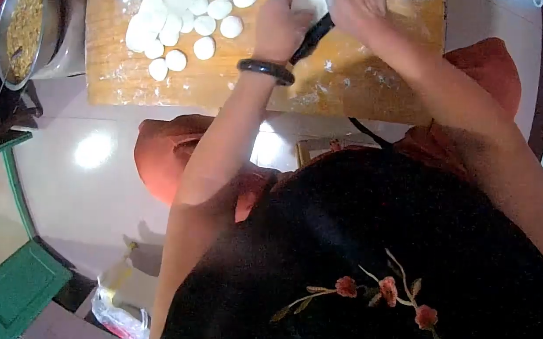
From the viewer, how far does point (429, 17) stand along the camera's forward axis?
1.171 ft

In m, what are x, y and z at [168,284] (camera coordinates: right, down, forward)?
(-0.096, 0.109, 0.226)

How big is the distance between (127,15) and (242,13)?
238mm

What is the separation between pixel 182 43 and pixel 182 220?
0.316m

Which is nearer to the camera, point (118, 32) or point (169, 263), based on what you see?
point (169, 263)

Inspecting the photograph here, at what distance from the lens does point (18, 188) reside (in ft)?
4.414

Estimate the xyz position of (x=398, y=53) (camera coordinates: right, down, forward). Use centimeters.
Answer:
(16.9, -15.2, 30.6)

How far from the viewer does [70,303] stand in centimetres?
120.8

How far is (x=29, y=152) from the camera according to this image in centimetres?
123.7

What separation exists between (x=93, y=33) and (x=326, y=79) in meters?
0.493

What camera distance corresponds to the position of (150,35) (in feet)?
1.383

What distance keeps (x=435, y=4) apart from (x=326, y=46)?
0.729 feet

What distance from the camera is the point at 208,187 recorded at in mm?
306

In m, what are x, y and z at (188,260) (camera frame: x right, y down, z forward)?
(-0.081, 0.090, 0.249)

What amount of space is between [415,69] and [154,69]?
17.18 inches

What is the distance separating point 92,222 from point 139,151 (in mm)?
1288

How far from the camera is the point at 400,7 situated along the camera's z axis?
35.8 cm

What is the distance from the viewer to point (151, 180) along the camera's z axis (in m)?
0.463

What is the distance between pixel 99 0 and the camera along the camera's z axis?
403 mm
